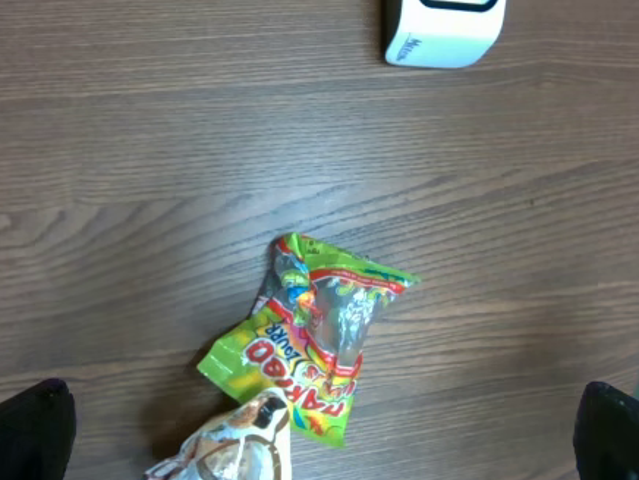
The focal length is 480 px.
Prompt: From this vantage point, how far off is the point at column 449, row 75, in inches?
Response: Close to 17.6 in.

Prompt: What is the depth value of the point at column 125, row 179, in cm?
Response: Its depth is about 38.7 cm.

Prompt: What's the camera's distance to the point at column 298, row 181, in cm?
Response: Somewhere near 41.4 cm.

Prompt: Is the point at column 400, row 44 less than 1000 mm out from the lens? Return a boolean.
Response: true

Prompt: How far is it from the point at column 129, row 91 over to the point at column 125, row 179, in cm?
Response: Just about 7.3 cm.

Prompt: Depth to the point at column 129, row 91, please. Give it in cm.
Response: That's 39.0 cm.

